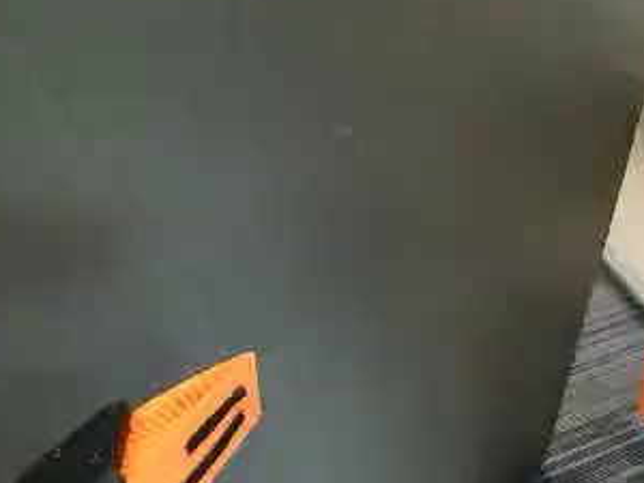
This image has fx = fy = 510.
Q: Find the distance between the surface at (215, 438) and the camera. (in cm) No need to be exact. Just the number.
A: 17
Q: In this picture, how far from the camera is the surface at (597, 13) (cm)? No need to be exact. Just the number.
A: 34
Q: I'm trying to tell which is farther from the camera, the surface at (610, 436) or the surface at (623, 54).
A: surface at (610, 436)
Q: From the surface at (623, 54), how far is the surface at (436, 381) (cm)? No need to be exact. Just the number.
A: 33
